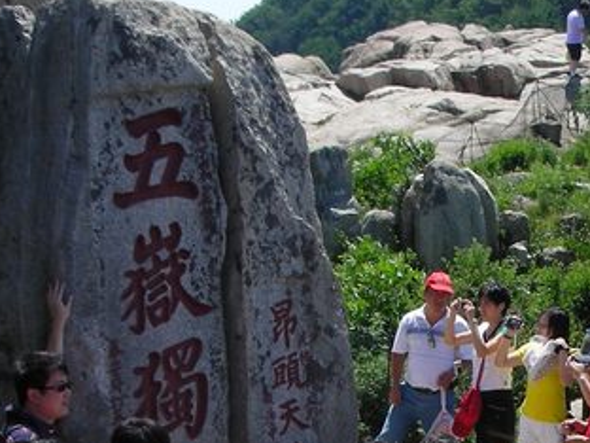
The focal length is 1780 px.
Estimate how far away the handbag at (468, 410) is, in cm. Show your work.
Edge pixels: (477, 387), (457, 439)
Physical size ≈ 36.7 cm
Size in the image = √((477 - 457)² + (439 - 387)²) = 56 px
Depth = focal length × physical size / size in the image = 1780 × 36.7 / 56 = 1166.5 cm
